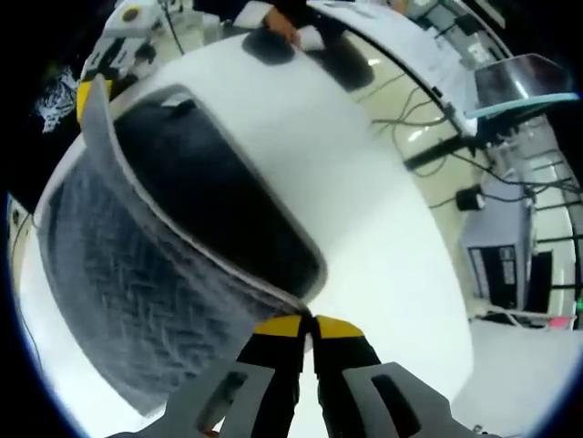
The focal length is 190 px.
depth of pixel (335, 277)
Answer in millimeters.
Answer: Around 205 mm.
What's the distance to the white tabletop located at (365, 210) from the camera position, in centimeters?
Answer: 22.6 cm from the camera.
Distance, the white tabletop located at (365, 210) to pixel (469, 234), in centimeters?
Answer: Somewhere around 195.4 cm.
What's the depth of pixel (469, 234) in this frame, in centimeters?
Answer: Close to 139.2 cm.
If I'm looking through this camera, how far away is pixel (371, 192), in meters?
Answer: Close to 0.232 m.
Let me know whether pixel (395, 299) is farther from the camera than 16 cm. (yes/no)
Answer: yes
